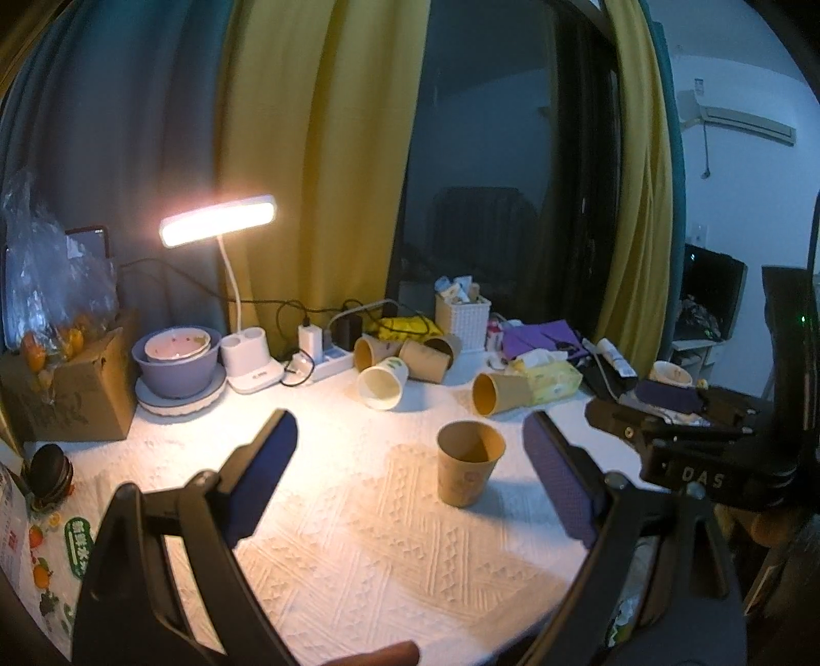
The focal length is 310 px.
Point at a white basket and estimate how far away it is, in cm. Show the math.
Pixel: (465, 320)
Edges: (436, 322), (487, 324)
Apparent size = sqrt((487 - 436)**2 + (324 - 322)**2) = 51 px
Real size ~ 11.7 cm
Depth = focal length * real size / apparent size = 310 * 11.7 / 51 = 71.1 cm
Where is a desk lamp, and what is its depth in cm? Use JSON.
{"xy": [251, 371], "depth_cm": 53.0}
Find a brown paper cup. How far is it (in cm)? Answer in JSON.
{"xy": [471, 447], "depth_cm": 34.7}
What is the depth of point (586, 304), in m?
1.104
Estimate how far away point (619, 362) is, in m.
0.566
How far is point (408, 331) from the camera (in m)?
0.655
